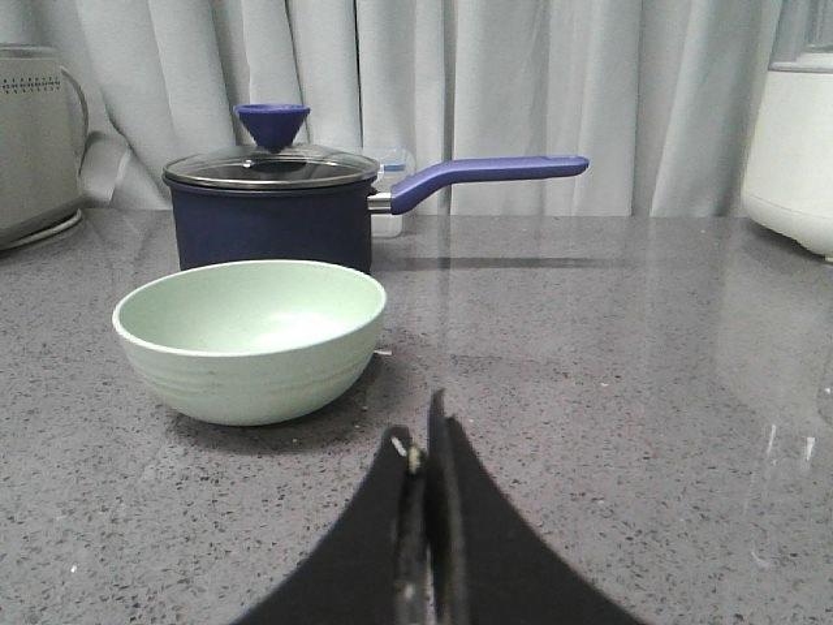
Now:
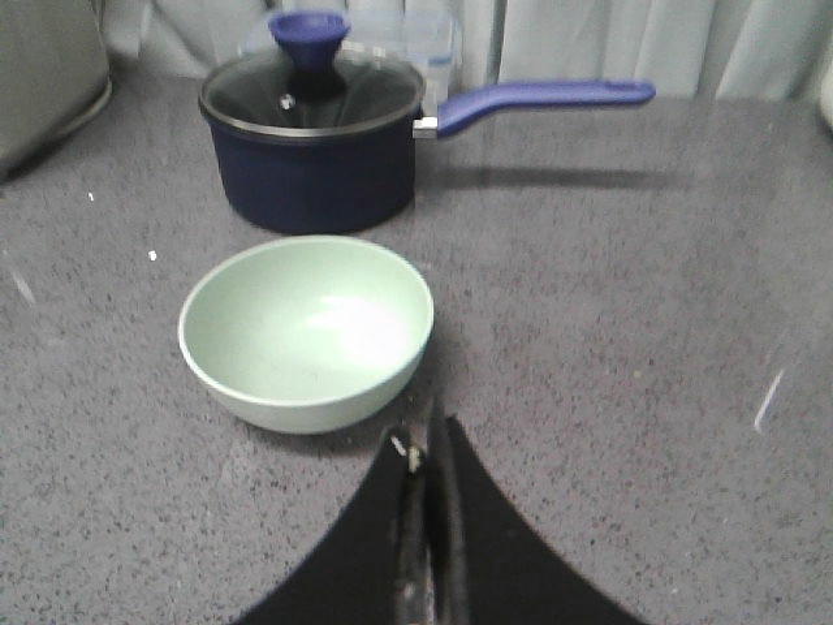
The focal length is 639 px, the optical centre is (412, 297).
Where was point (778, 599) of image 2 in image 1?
[796, 555]
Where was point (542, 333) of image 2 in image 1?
[503, 359]
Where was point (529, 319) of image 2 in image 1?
[489, 349]
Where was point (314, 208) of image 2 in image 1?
hidden
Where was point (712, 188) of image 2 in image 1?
[657, 267]
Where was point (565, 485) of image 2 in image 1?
[538, 468]
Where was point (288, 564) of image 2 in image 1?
[213, 546]
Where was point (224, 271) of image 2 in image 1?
[170, 284]
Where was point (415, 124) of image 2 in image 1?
[370, 198]
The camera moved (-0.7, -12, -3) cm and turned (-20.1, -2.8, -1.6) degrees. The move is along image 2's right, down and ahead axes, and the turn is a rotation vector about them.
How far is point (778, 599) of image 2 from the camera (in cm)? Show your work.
Same point in image 1: (796, 555)
Lens distortion: small
Without the rotation = (796, 555) rotated by (20.1, 2.8, 1.6) degrees = (804, 332)
Disparity in y = 332 − 599 = -267 px
Pixels from centre = 332 − 297 = 35 px
Depth = (focal length × move down − pixels from centre × move ahead) ÷ disparity = (639 × (-12) − 35 × (-3)) ÷ (-267) = (-7668 − (-105)) ÷ (-267) = -7563 ÷ (-267) = 28.3 cm
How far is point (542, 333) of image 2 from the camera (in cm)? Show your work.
Same point in image 1: (503, 359)
Lens distortion: small
Without the rotation = (503, 359) rotated by (20.1, 2.8, 1.6) degrees = (540, 134)
Disparity in y = 134 − 333 = -199 px
Pixels from centre = 134 − 297 = -163 px
Depth = (focal length × move down − pixels from centre × move ahead) ÷ disparity = (639 × (-12) − (-163) × (-3)) ÷ (-199) = (-7668 − 489) ÷ (-199) = -8157 ÷ (-199) = 41.0 cm
